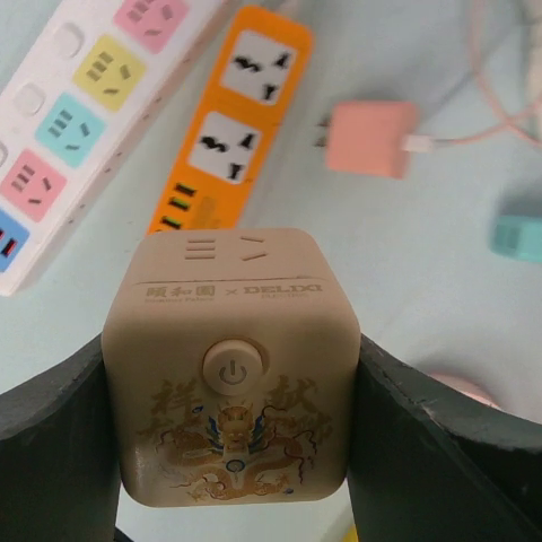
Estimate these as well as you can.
**In a mirror-image copy of the picture, is the white power strip farther right than the beige cube plug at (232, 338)?**
yes

**Suppose you list the objects from nearest to farthest relative to the camera. Is the beige cube plug listed later than the white power strip?**
no

**To tow the white power strip over to the beige cube plug, which way should the robot drag it, left or right?**
right

**Stretching a string straight from the camera to each, which of the white power strip or the beige cube plug needs more string?**
the white power strip

**Rejecting the object shown higher in the frame, which of the beige cube plug or the white power strip would be chosen?**
the beige cube plug

**Were the photo printed and hung upside down on a wall, which of the beige cube plug or the white power strip would be seen nearer the floor?**
the white power strip

